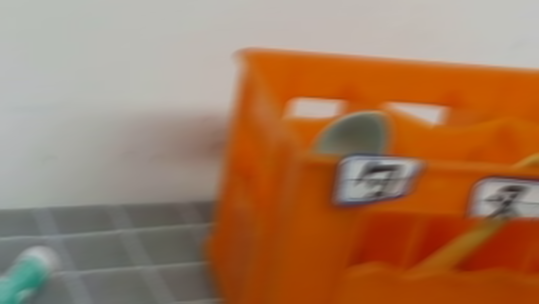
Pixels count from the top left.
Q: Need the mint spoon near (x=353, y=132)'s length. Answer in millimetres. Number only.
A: 32
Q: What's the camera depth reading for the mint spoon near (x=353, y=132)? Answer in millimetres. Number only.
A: 448
